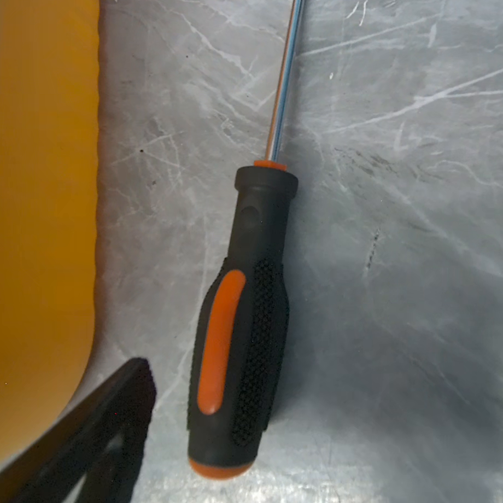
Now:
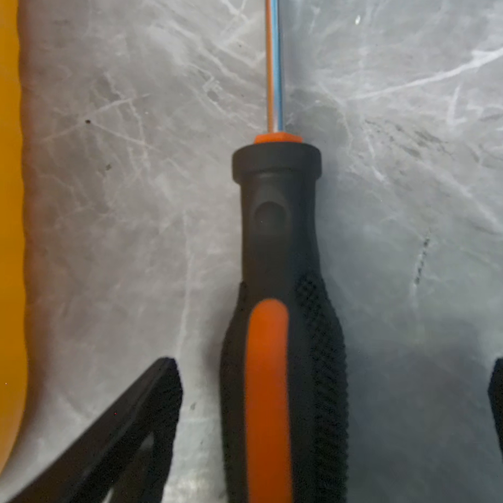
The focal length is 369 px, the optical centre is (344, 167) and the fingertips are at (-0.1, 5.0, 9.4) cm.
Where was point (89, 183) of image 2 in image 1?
[141, 194]
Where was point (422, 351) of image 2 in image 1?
[370, 317]
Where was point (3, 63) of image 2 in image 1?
[89, 112]
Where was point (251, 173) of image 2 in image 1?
[243, 186]
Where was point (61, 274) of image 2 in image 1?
[119, 258]
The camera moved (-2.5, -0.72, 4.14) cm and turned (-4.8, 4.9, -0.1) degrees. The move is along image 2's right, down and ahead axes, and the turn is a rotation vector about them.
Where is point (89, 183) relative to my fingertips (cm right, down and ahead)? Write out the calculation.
Same point in image 1: (141, 194)
Lens distortion: small
Corrected for the turn = (141, 194) rotated by (4.8, -4.9, 0.1) degrees = (98, 163)
Disparity in y = 163 − 183 = -20 px
Pixels from centre = 163 − 167 = -4 px
Depth = (focal length × move down − pixels from centre × move ahead) ÷ disparity = (369 × (-0.72) − (-4) × 4.14) ÷ (-20) = (-265.68 − (-16.56)) ÷ (-20) = -249.12 ÷ (-20) = 12.5 cm
Right of the camera = (x − centre x) × depth ÷ focal length = (89 − 344) × 12.5 ÷ 369 = -8.6 cm
Down from the camera = (y − centre y) × depth ÷ focal length = (183 − 167) × 12.5 ÷ 369 = 0.5 cm
From the fingertips = (right, down, depth) − fingertips = (-8.6, 0.5, 12.5) − (-0.1, 5.0, 9.4) = (-8.5, -4.5, 3.1) cm
Between the fingers? no
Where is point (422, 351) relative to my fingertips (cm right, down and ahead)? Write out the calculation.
Same point in image 1: (370, 317)
Lens distortion: small
Corrected for the turn = (370, 317) rotated by (4.8, -4.9, 0.1) degrees = (338, 282)
Disparity in x = 338 − 422 = -84 px
Pixels from centre = 338 − 344 = -6 px
Depth = (focal length × move right − pixels from centre × move ahead) ÷ disparity = (369 × (-2.5) − (-6) × 4.14) ÷ (-84) = (-922.5 − (-24.84)) ÷ (-84) = -897.66 ÷ (-84) = 10.7 cm
Right of the camera ≈ 2.3 cm
Down from the camera ≈ 5.0 cm
From the fingertips = (right, down, depth) − fingertips = (2.3, 5.0, 10.7) − (-0.1, 5.0, 9.4) = (2.4, 0.0, 1.3) cm
Between the fingers? maybe
